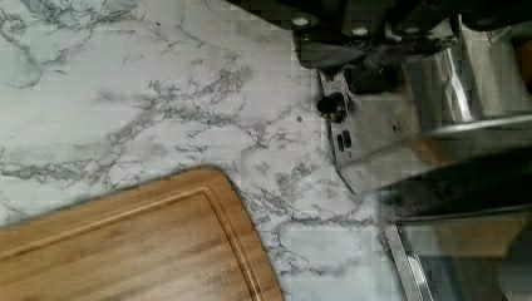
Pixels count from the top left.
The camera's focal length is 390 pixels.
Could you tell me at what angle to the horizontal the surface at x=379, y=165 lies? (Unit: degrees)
87°
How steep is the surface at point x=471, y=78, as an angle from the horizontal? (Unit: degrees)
18°
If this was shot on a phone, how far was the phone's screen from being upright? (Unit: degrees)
75°
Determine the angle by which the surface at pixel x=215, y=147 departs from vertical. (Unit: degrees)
90°
